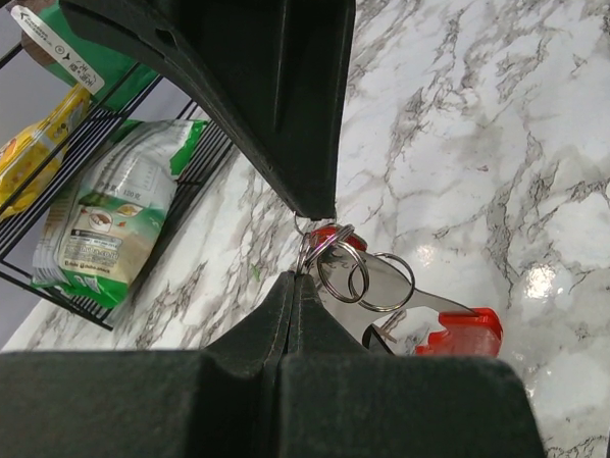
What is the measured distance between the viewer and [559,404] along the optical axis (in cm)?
20.9

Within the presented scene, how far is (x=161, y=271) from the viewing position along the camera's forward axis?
1.611 feet

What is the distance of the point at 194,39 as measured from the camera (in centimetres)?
13.4

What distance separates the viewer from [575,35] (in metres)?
0.362

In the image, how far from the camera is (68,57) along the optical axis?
0.414 metres

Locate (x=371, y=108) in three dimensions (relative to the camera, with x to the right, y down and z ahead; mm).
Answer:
(78, -140, 464)

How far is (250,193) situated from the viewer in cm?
49.1

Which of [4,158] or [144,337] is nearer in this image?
[144,337]

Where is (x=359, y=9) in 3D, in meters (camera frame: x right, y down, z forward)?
(0.089, -0.357, 0.648)

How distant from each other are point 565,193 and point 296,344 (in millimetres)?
275

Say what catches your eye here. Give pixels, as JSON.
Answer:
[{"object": "red tag", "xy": [460, 335]}]

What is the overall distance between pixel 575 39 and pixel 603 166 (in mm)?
161

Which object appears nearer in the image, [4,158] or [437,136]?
[437,136]

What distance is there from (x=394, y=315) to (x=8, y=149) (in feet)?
1.587

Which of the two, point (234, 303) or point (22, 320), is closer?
point (234, 303)

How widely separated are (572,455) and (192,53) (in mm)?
250

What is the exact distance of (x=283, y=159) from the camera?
0.146 meters

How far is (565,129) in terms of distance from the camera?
0.308 metres
